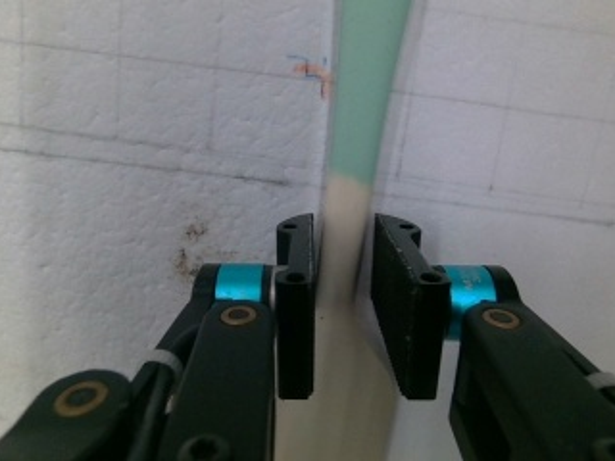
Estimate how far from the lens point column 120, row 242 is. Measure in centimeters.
11.0
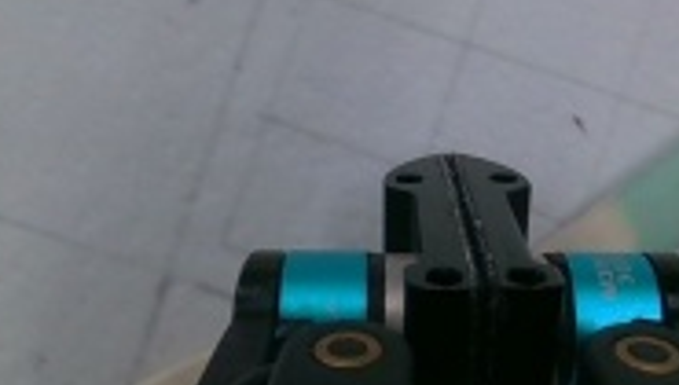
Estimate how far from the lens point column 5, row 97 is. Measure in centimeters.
12.0
